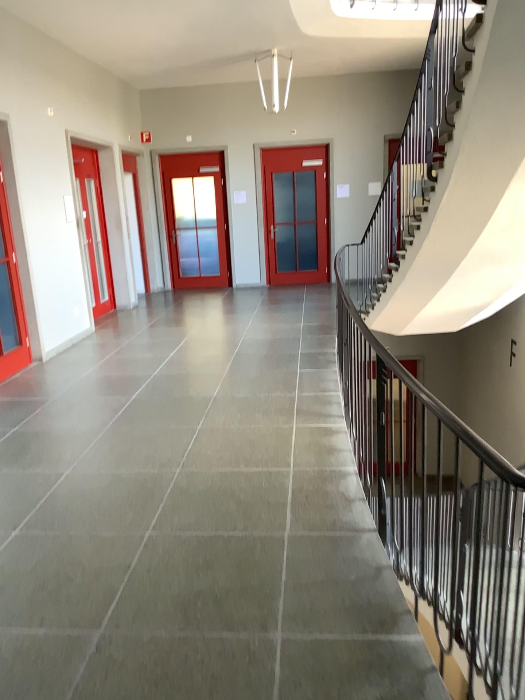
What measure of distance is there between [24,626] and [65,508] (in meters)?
0.87

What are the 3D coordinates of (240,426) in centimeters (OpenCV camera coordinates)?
(-15, 60, 414)

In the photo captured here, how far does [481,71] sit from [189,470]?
2785mm

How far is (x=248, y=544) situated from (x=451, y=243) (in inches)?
124

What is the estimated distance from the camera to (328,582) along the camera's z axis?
2.42 m

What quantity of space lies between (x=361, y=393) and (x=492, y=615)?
1.37 m

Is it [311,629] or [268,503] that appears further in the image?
[268,503]

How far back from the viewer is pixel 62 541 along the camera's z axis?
2787 millimetres

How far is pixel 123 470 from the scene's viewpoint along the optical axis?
3516 mm

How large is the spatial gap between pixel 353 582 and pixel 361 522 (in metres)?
0.49

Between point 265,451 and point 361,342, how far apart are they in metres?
0.96

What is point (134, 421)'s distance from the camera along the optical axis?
4293mm

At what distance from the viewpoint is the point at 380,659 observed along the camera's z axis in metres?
2.00

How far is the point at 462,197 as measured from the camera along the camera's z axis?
418 centimetres

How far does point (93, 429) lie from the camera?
13.7 feet

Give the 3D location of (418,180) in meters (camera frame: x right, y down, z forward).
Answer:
(1.23, -1.26, 4.53)

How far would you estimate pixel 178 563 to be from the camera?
2586 millimetres

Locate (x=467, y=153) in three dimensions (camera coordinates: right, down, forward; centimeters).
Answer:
(133, -122, 373)

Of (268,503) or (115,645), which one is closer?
(115,645)

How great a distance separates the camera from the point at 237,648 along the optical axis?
210 cm
